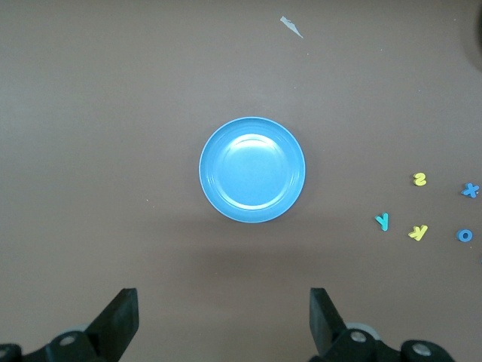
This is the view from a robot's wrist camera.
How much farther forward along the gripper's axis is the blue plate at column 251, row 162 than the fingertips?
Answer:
0.403 m.
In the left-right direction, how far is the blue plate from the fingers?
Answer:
0.026 m to the right.
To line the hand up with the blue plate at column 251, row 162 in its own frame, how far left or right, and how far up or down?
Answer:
0.026 m to the right, 0.069 m up.
